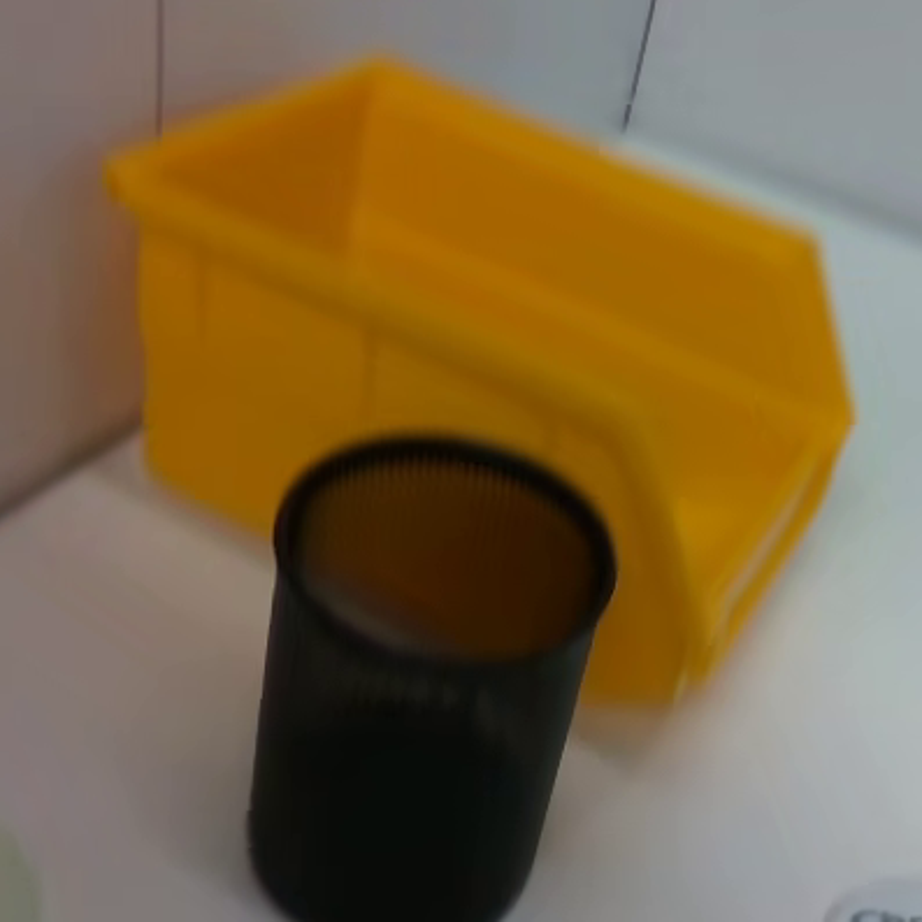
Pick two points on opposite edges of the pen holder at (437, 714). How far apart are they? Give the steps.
Actual size: about 7.4 cm
Edges: (266, 670), (576, 698)
Size in the image = sqrt((576 - 266)^2 + (698 - 670)^2) = 311 px
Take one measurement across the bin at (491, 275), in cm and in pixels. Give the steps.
Actual size: about 25.8 cm
Edges: (105, 168), (809, 526)
Size in the image = sqrt((809 - 105)^2 + (526 - 168)^2) = 790 px
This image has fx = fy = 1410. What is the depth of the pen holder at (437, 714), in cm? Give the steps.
Distance from the camera = focal length * actual size / size in the image = 1410 * 7.4 / 311 = 33.5 cm
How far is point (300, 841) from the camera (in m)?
0.352
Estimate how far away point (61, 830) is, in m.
0.375
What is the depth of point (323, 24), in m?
0.522
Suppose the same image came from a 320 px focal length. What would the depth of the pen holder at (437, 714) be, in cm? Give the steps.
Distance from the camera = focal length * actual size / size in the image = 320 * 7.4 / 311 = 7.6 cm
